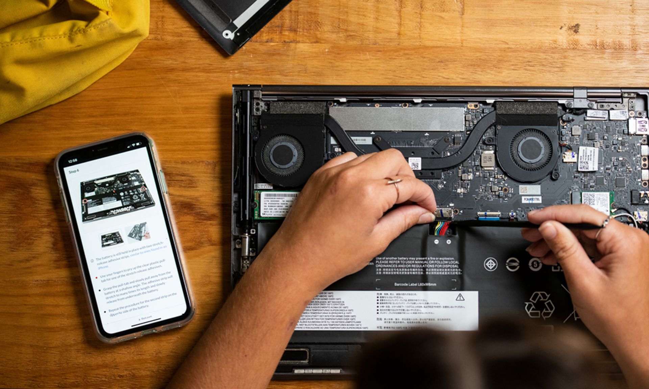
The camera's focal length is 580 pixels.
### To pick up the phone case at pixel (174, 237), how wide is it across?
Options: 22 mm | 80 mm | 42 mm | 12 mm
80 mm

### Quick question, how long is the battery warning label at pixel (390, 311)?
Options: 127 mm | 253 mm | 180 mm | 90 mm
127 mm

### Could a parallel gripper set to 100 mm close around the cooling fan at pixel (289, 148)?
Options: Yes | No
Yes

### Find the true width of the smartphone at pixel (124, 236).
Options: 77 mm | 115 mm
77 mm

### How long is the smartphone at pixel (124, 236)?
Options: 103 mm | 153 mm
153 mm

